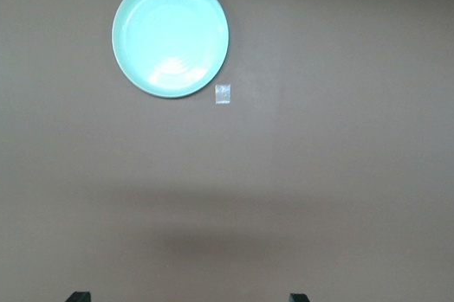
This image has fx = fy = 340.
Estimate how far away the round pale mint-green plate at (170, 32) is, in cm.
54.2
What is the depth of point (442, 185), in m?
0.56
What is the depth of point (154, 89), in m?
0.55
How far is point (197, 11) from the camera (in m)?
0.53
